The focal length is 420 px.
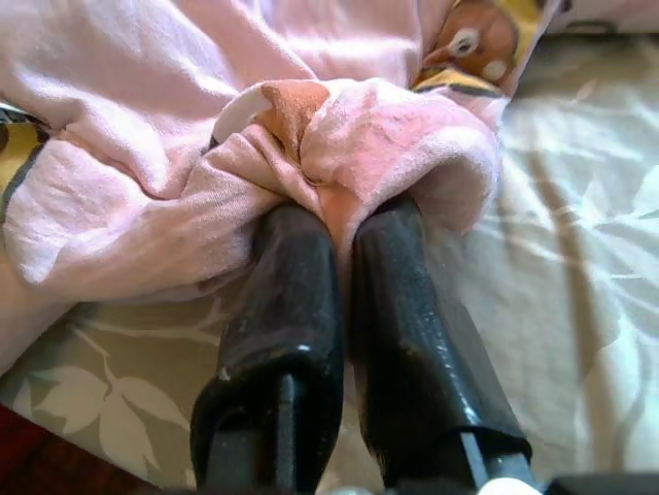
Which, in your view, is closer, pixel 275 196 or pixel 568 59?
pixel 275 196

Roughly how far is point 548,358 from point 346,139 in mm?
133

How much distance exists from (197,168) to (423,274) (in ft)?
0.210

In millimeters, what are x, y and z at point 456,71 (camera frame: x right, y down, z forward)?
(59, -75, 180)

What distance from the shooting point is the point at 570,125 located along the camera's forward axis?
0.212 m

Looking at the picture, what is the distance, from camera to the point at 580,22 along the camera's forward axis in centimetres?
19.7

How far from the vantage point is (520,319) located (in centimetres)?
16.8

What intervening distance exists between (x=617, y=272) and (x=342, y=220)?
0.533 feet

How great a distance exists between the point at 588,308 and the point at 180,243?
0.538 feet

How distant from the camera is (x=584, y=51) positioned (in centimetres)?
21.2

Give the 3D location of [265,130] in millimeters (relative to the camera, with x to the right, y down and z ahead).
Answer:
(-14, -26, 95)

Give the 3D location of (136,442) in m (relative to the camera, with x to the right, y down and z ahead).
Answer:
(-0.077, 0.082, 0.167)

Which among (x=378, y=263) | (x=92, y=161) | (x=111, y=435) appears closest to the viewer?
(x=378, y=263)

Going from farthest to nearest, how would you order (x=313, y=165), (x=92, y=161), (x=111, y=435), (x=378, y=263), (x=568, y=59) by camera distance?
1. (x=568, y=59)
2. (x=111, y=435)
3. (x=92, y=161)
4. (x=313, y=165)
5. (x=378, y=263)

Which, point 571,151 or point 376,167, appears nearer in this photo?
point 376,167

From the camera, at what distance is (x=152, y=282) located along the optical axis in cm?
10.5

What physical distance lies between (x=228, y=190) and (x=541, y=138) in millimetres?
184

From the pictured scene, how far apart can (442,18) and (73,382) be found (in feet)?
0.745

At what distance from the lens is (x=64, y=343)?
182 mm

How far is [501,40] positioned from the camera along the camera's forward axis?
182mm

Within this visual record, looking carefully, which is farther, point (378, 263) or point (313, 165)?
point (313, 165)

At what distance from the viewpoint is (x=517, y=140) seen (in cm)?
20.8

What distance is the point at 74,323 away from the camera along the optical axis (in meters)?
0.184
